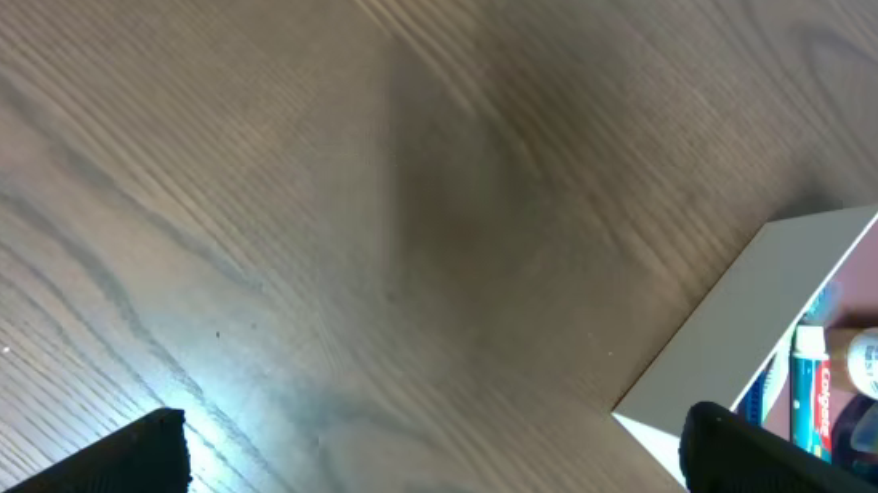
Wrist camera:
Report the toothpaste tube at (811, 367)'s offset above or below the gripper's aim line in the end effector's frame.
Move 16.3 cm down.
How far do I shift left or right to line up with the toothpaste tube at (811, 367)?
I'd say 27.5 cm right.
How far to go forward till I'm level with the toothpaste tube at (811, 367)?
Approx. 22.2 cm.
